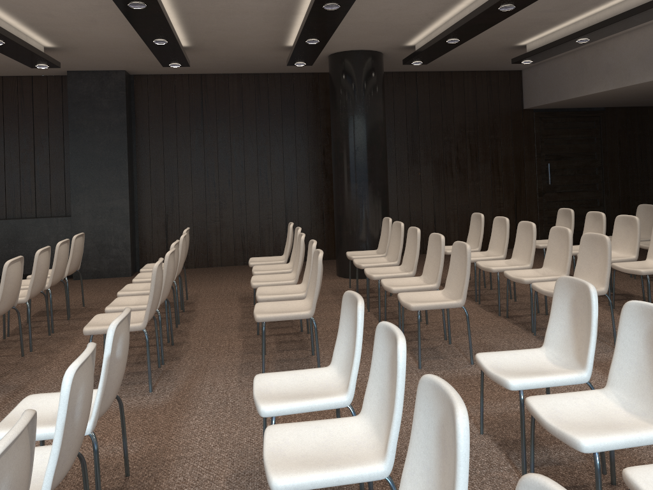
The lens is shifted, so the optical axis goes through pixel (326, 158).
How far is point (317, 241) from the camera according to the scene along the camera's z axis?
9.35 meters

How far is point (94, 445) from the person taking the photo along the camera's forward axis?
2.39 metres

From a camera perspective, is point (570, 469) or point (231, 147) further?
point (231, 147)

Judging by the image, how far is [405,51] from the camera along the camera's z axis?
797 centimetres

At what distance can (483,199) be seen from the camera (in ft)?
32.2

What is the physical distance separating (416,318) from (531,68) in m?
5.76

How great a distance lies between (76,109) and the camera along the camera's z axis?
8.45 m

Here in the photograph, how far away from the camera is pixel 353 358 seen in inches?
104

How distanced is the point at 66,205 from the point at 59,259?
11.0 ft

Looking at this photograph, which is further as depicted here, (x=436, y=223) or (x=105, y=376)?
(x=436, y=223)

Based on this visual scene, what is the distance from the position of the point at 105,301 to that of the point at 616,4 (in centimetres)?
677

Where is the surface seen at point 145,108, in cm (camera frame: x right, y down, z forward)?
(-291, -80, 897)

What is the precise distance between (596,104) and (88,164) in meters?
8.44

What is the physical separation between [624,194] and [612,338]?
6.29 metres

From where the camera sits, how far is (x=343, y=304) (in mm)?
2977

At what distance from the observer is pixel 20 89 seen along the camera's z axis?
870 centimetres

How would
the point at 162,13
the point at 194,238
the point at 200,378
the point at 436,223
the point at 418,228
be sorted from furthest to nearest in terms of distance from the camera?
the point at 436,223 > the point at 194,238 > the point at 418,228 > the point at 162,13 > the point at 200,378

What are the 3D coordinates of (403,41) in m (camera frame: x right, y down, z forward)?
(1.01, -1.53, 7.31)

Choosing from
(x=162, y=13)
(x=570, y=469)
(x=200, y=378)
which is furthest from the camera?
(x=162, y=13)

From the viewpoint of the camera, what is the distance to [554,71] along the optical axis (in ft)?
29.3

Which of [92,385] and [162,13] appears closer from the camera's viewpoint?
[92,385]

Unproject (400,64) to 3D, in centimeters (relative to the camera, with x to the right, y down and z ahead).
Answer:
(118, -151, 891)

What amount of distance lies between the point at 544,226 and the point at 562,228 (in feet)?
16.3
